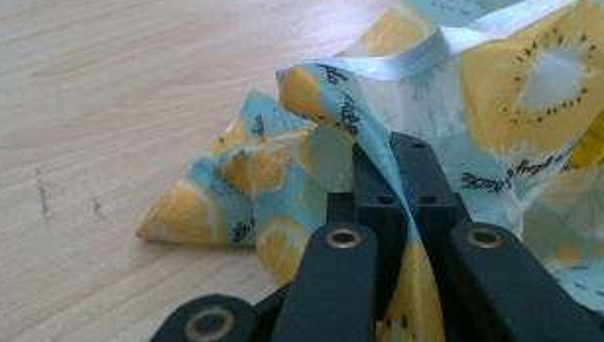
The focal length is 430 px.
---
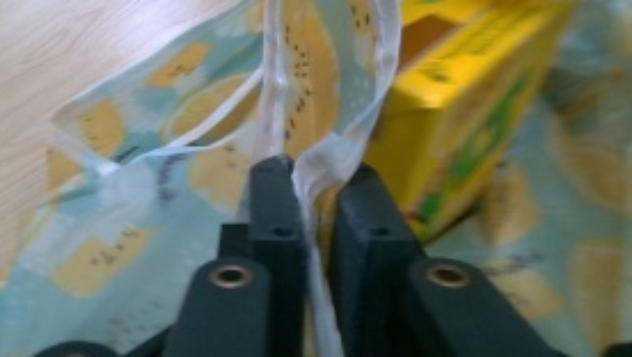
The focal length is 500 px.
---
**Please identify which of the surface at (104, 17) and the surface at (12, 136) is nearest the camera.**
surface at (12, 136)

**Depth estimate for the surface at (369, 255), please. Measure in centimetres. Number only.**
7.7

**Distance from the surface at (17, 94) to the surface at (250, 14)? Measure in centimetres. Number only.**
14.0

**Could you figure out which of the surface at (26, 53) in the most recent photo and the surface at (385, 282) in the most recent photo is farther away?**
surface at (26, 53) in the most recent photo

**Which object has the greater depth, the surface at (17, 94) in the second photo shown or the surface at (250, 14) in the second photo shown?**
surface at (250, 14) in the second photo shown

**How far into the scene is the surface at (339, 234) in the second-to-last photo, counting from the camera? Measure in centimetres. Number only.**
7.5

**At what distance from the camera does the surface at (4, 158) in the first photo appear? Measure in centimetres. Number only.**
23.3

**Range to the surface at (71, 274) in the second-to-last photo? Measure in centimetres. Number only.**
19.2

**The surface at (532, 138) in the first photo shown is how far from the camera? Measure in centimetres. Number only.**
12.5

